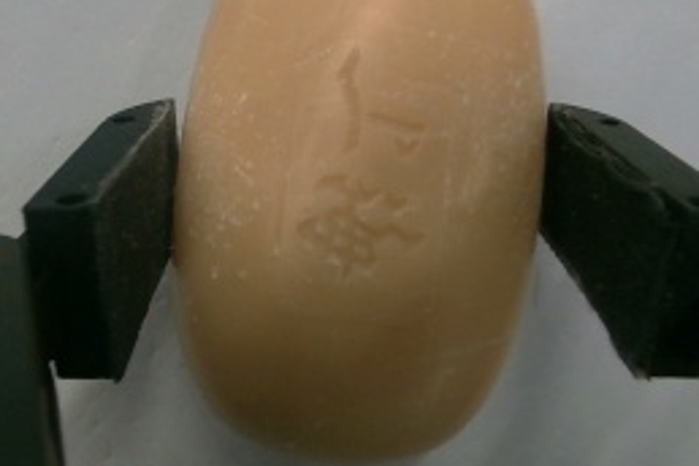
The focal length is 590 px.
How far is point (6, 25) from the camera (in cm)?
11.3
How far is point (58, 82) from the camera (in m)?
0.112
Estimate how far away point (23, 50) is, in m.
0.112
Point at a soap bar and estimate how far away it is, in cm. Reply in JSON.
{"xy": [358, 191], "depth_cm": 7.7}
